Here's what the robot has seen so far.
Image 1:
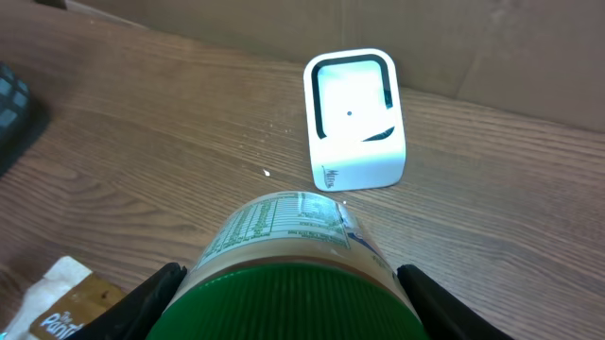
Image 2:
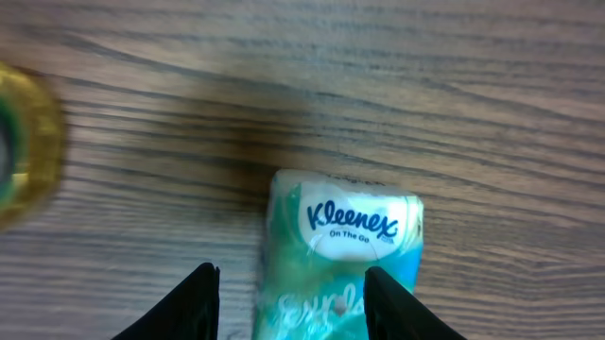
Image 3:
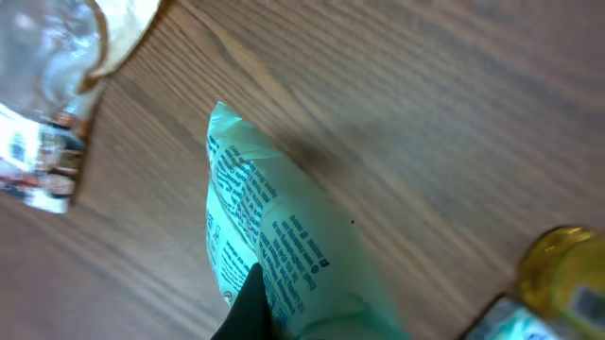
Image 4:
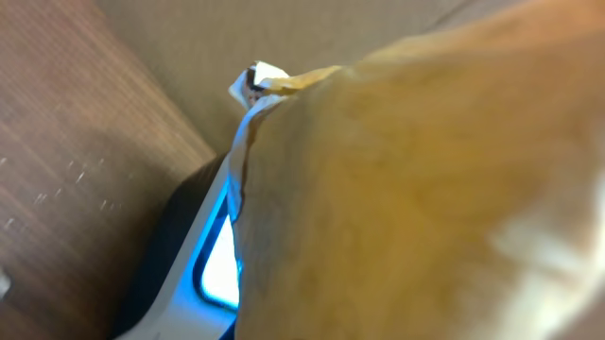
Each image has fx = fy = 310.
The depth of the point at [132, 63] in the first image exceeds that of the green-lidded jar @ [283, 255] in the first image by 39.8 centimeters.
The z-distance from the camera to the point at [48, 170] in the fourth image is 16.9 centimeters.
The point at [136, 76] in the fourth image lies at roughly 24.3 centimeters from the camera.
